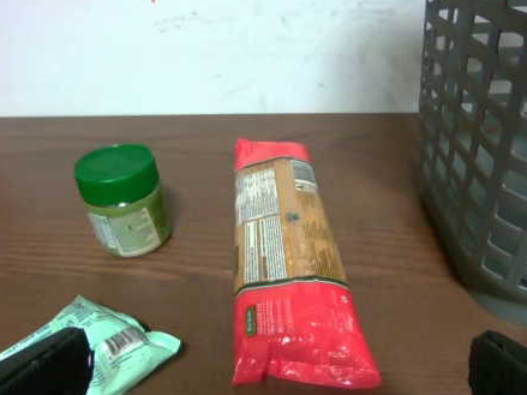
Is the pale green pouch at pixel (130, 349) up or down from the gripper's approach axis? down
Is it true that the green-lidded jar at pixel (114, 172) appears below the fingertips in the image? no
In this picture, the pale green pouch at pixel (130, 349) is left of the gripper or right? left
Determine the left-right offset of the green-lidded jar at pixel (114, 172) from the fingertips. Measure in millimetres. left by 133 mm
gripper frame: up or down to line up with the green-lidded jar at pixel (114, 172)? down
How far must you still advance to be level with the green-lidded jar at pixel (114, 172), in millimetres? 227 mm
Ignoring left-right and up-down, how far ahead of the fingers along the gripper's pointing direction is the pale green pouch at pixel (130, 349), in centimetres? 10.7 cm
